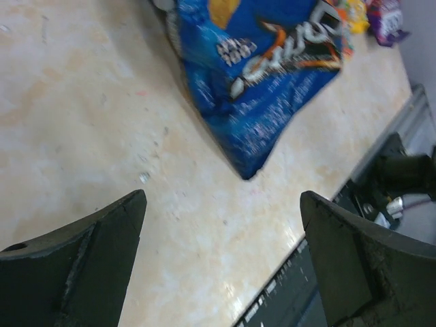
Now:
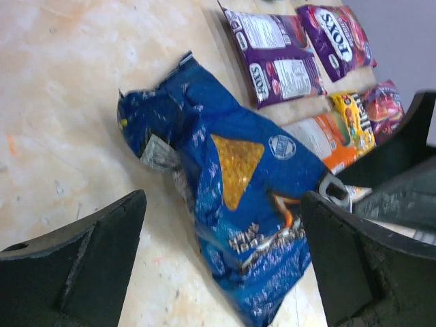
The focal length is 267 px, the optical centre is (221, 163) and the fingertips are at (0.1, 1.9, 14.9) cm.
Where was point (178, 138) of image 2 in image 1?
out of view
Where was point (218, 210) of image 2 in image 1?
[204, 13]
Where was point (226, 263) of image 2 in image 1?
[215, 92]
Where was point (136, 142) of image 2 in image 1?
out of view
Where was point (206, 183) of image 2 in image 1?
out of view
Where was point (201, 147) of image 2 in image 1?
out of view
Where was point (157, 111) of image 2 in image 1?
out of view
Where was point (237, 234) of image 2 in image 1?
[226, 39]
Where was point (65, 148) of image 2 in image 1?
out of view
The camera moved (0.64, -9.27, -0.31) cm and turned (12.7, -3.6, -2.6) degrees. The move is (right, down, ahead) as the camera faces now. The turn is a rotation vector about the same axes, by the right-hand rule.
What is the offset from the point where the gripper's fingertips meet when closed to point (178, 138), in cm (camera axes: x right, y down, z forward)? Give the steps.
In image 1: out of view, so can't triangulate
Estimated depth ≈ 20.5 cm
Right of the camera = (x − centre x) × depth ÷ focal length = (178 − 221) × 20.5 ÷ 267 = -3.3 cm
Down from the camera = (y − centre y) × depth ÷ focal length = (138 − 163) × 20.5 ÷ 267 = -1.9 cm
From the fingertips = (right, down, depth) − fingertips = (-3.3, -1.9, 20.5) − (0.1, 1.9, 14.9) = (-3.4, -3.8, 5.6) cm
Would closing now pinch that exact spot? no
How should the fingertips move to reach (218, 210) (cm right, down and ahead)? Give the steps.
In image 1: (204, 13)
Lens distortion: small
With the camera's turn undone = (204, 13) rotated by (-12.7, 3.6, 2.6) degrees = (227, 83)
Shift in y = 83 − 210 = -127 px
Pixels from centre = 83 − 163 = -80 px
Depth = (focal length × move down − pixels from centre × move ahead) ÷ shift = (267 × (-9.27) − (-80) × (-0.31)) ÷ (-127) = (-2475.09 − 24.8) ÷ (-127) = -2499.89 ÷ (-127) = 19.7 cm
Right of the camera = (x − centre x) × depth ÷ focal length = (218 − 221) × 19.7 ÷ 267 = -0.2 cm
Down from the camera = (y − centre y) × depth ÷ focal length = (210 − 163) × 19.7 ÷ 267 = 3.5 cm
From the fingertips = (right, down, depth) − fingertips = (-0.2, 3.5, 19.7) − (0.1, 1.9, 14.9) = (-0.3, 1.6, 4.8) cm
Would closing now pinch that exact spot? no
